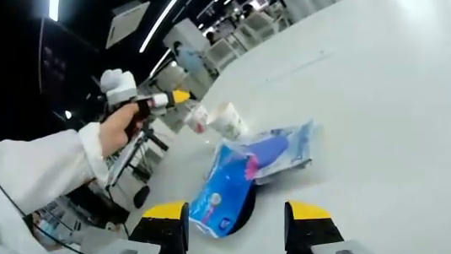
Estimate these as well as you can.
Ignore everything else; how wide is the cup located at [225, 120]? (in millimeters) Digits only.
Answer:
56
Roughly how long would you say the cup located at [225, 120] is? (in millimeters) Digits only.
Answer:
88
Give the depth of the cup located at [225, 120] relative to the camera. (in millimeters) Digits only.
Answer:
389
